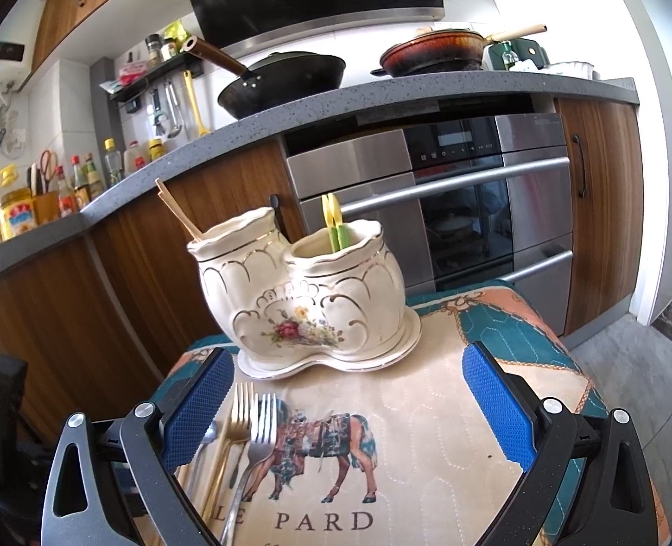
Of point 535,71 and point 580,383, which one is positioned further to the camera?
point 535,71

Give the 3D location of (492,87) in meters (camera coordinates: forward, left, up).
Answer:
(0.371, -0.273, 0.328)

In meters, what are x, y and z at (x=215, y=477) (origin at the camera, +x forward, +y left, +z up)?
(0.167, 0.096, -0.160)

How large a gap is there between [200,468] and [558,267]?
2.483 ft

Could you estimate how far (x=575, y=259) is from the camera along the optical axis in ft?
1.739

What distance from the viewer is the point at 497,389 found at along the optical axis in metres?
0.078

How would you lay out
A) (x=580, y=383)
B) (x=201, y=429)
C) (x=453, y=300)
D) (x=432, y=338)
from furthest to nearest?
(x=453, y=300), (x=432, y=338), (x=580, y=383), (x=201, y=429)

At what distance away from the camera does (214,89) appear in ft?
2.727

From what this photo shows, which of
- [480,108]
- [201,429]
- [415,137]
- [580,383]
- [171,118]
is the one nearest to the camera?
[201,429]

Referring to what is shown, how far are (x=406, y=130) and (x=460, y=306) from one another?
1.024 ft

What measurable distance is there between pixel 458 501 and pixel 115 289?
2.261 feet

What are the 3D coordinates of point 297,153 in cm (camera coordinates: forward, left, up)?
(45.4, 6.7, 20.3)

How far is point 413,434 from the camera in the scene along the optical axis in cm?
16.8

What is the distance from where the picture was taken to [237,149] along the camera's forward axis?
1.347 feet

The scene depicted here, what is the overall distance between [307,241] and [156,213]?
0.378m

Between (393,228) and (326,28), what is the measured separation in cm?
85.4

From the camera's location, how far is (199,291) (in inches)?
20.11

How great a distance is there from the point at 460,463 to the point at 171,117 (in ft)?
3.897

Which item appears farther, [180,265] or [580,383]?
[180,265]

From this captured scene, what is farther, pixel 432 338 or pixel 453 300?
pixel 453 300

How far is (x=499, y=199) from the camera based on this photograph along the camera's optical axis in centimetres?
47.4

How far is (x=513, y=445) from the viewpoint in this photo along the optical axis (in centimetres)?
6.1

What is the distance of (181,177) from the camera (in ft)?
1.414
